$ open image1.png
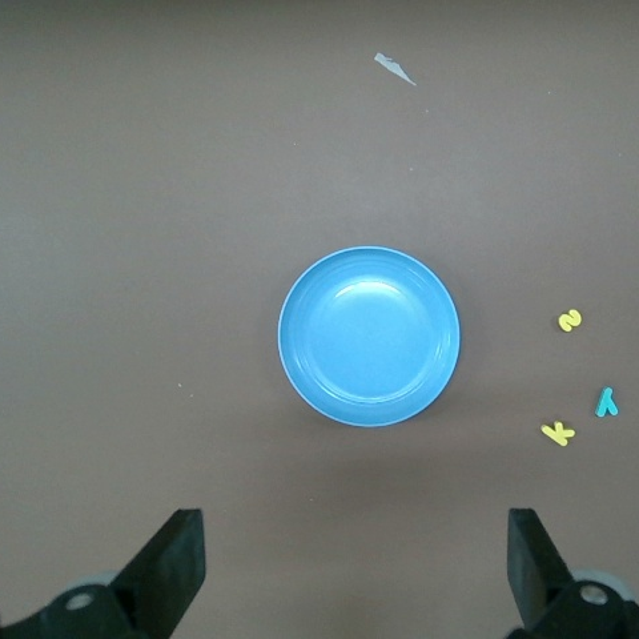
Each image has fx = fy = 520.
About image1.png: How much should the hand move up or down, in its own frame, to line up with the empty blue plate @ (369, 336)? Up by 1.4 centimetres
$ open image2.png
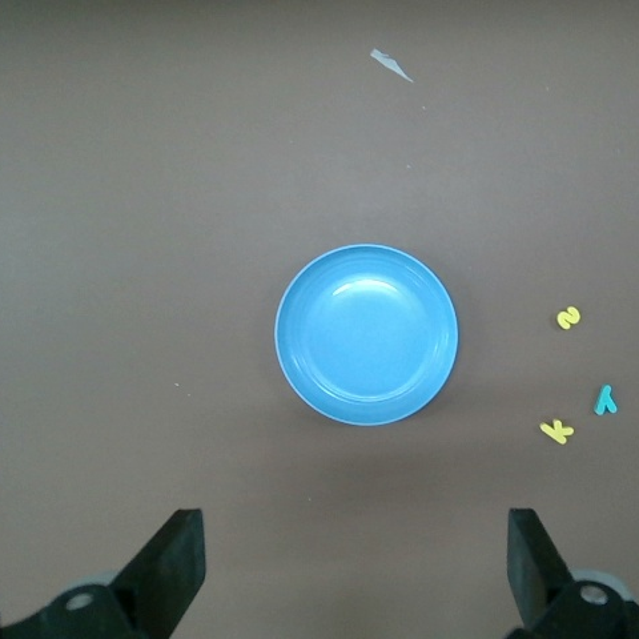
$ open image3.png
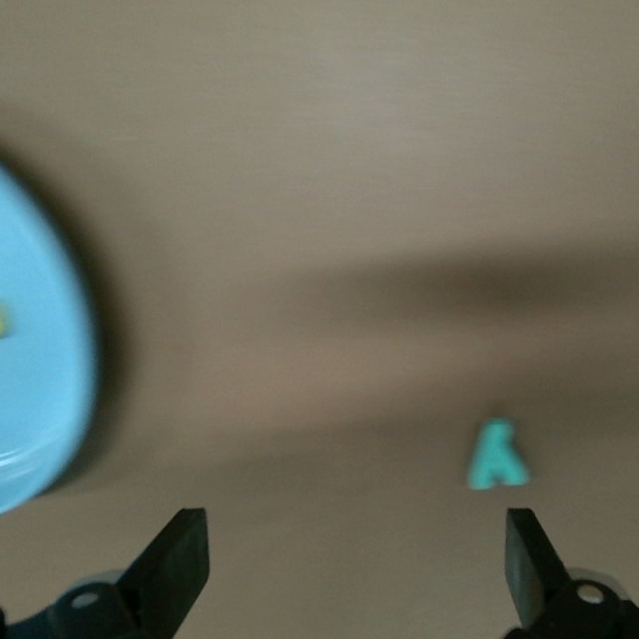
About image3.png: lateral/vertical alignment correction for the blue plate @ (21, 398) Left by 17.0 centimetres, up by 1.9 centimetres
